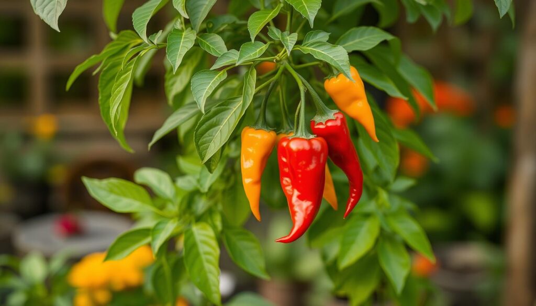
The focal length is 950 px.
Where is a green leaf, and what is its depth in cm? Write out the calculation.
Location: (107, 97)
Opposite edges: (107, 63), (122, 147)
Apparent size = sqrt((122 - 107)^2 + (147 - 63)^2) = 85 px
Real size ≈ 7.2 cm
Depth = focal length * real size / apparent size = 950 * 7.2 / 85 = 80.5 cm
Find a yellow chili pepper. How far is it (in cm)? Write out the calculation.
Location: (255, 161)
Opposite edges: (253, 214), (257, 129)
Apparent size = sqrt((257 - 253)^2 + (214 - 129)^2) = 85 px
Real size ≈ 6.6 cm
Depth = focal length * real size / apparent size = 950 * 6.6 / 85 = 73.8 cm
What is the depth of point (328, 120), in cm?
74.3
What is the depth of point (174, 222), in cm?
84.6
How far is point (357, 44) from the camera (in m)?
0.801
